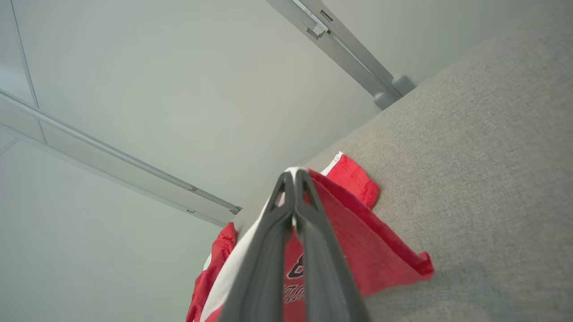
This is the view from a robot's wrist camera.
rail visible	yes
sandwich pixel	no sandwich in view
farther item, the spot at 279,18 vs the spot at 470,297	the spot at 279,18
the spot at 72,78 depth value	71 cm
